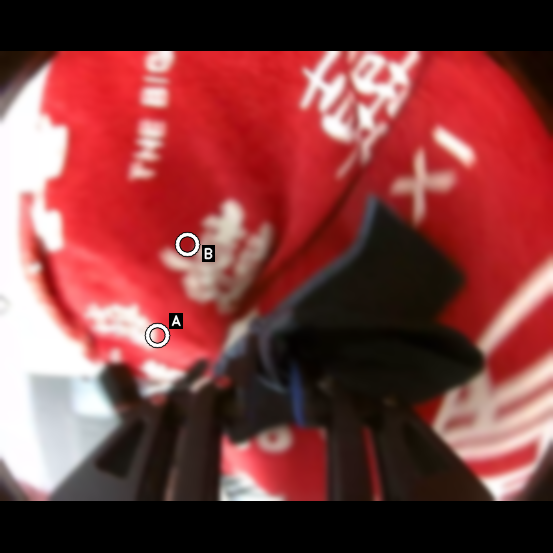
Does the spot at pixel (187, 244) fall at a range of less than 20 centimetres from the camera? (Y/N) N
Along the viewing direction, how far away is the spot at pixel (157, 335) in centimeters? 50.8 centimetres
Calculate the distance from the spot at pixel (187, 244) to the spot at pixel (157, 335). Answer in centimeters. 34.0 centimetres
